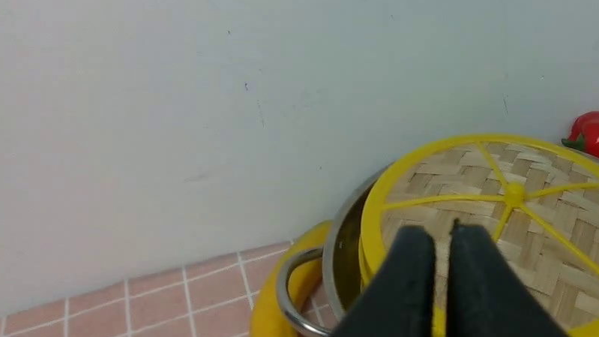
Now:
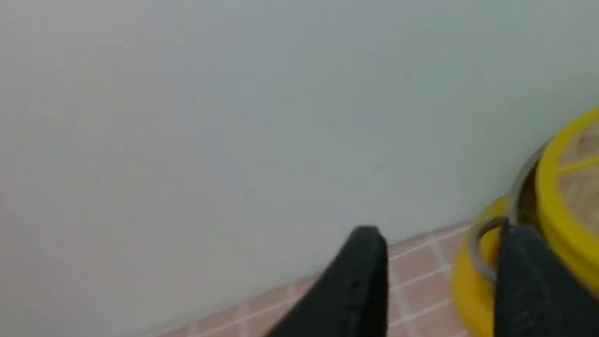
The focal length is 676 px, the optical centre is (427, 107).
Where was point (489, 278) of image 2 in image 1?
[294, 314]
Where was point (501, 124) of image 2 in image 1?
[333, 147]
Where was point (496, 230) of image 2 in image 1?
[312, 259]
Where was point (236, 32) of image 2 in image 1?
[40, 14]
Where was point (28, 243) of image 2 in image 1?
out of view
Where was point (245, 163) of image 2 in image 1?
[35, 160]
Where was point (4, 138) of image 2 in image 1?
out of view
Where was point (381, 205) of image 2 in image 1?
[193, 218]
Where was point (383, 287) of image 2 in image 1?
on the gripper
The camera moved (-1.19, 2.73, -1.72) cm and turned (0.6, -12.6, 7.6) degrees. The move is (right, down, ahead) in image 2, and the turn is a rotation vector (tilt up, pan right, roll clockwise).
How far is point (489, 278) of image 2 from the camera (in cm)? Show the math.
Match in image 1: (294, 314)
Lens distortion: small
Without the rotation = (294, 314) rotated by (-0.6, 12.6, -7.6) degrees = (472, 325)
Parallax in y = 325 - 278 = 47 px
Pixels from centre = 325 - 107 = 218 px
Depth = (focal length * move down - pixels from centre * move ahead) / parallax = (676 * 2.73 - 218 * (-1.72)) / 47 = (1845.48 - (-374.96)) / 47 = 2220.44 / 47 = 47.2 cm
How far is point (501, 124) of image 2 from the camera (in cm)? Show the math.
Match in image 1: (333, 147)
Lens distortion: small
Without the rotation = (333, 147) rotated by (-0.6, 12.6, -7.6) degrees = (488, 156)
Parallax in y = 156 - 124 = 32 px
Pixels from centre = 156 - 107 = 49 px
Depth = (focal length * move down - pixels from centre * move ahead) / parallax = (676 * 2.73 - 49 * (-1.72)) / 32 = (1845.48 - (-84.28)) / 32 = 1929.76 / 32 = 60.3 cm
